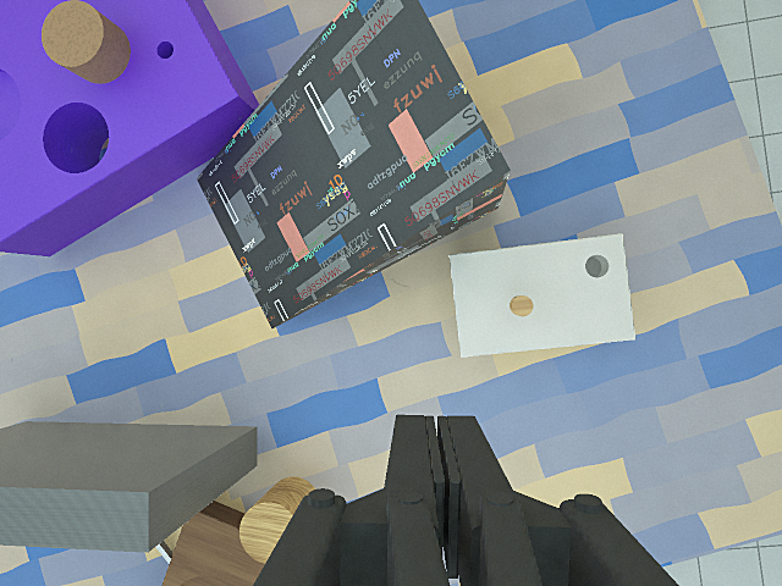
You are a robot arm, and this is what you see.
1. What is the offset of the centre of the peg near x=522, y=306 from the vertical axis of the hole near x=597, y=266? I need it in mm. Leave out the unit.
40
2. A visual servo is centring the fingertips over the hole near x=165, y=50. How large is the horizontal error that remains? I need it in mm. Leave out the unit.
206
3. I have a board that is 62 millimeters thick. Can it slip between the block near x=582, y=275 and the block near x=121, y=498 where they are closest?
Yep
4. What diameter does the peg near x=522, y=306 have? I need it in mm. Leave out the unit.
9
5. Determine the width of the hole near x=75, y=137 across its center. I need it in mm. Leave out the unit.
34
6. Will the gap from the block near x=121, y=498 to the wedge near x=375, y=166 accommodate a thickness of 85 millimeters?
Nope
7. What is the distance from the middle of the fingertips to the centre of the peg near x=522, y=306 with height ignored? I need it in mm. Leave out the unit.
49
